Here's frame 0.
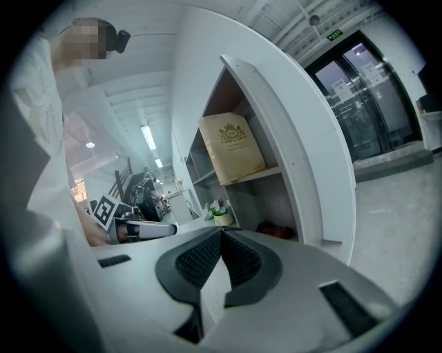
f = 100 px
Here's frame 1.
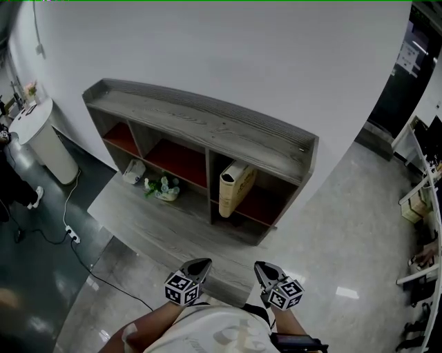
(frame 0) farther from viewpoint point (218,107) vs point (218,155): Point (218,107)
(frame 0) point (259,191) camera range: 430 mm
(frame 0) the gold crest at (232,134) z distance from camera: 323 mm
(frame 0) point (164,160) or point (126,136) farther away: Point (164,160)
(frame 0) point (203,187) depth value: 1009 mm
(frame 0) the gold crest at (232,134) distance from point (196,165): 428 mm
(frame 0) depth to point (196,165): 690 mm
